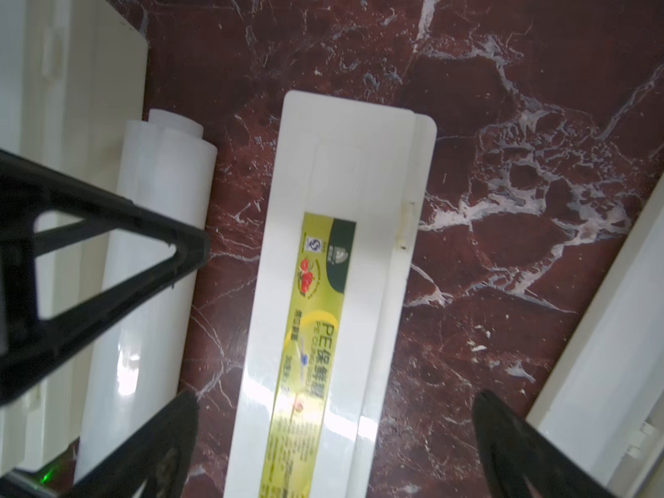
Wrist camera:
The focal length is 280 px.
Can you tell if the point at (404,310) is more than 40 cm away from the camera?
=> No.
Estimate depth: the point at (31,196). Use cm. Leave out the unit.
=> 7.6
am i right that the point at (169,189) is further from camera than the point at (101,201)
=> Yes.
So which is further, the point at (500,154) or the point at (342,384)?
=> point at (500,154)
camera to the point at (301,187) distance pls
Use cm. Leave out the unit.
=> 15.9
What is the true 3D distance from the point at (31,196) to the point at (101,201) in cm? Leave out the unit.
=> 1.7
